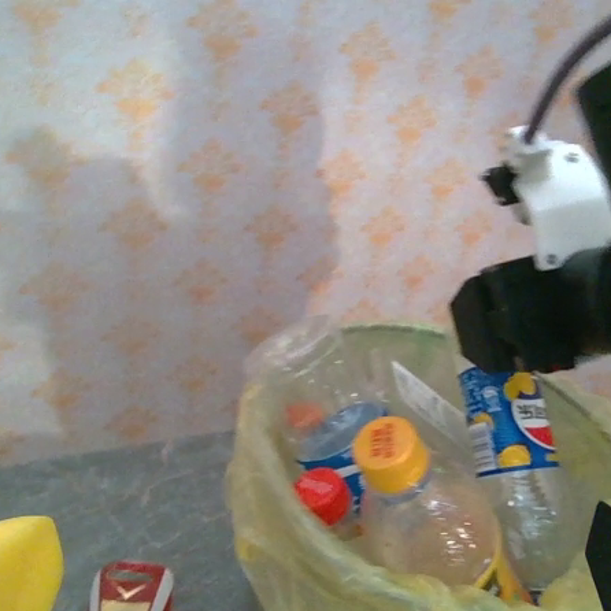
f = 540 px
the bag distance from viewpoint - 0.266 meters
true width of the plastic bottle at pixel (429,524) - 0.066 meters
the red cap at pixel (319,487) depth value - 0.289 meters
